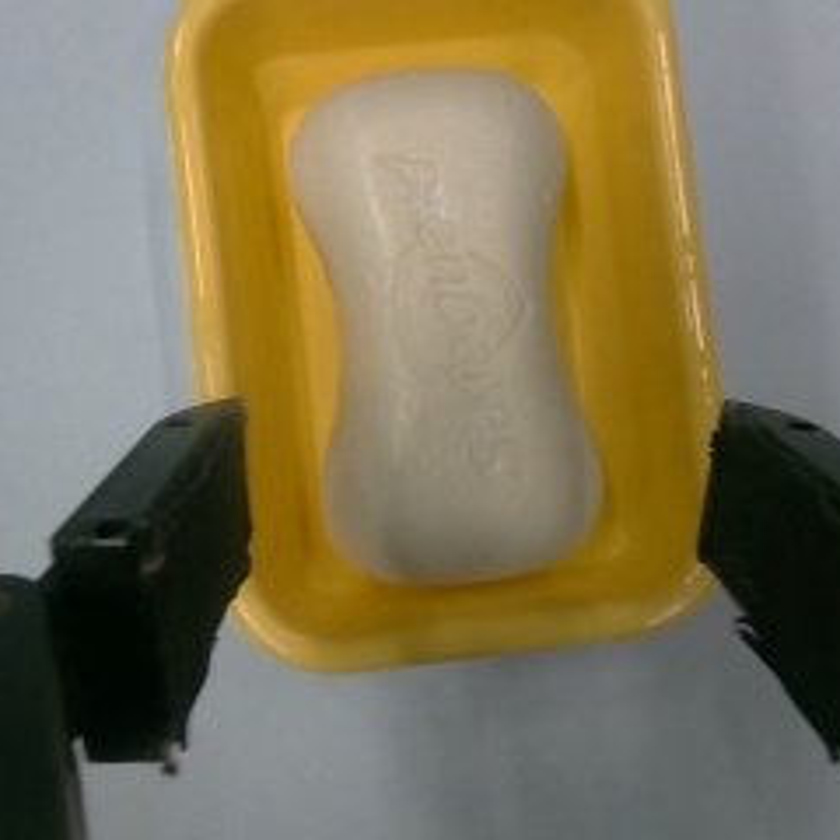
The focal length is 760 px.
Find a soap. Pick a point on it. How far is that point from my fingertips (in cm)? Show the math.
Where the fingertips would meet: at (461, 463), depth ≈ 11.2 cm
Soap: at (425, 148), depth ≈ 12.6 cm
Forward = object depth − fingertip depth = 12.6 − 11.2 = 1.4 cm
Right of the fingertips ≈ -0.5 cm
Down from the fingertips ≈ -5.1 cm
Total distance = √(forward² + right² + down²) = √(1.4² + (-0.5)² + (-5.1)²) = 5.3 cm
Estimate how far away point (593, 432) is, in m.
0.156
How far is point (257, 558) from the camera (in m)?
0.132
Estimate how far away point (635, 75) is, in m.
0.138
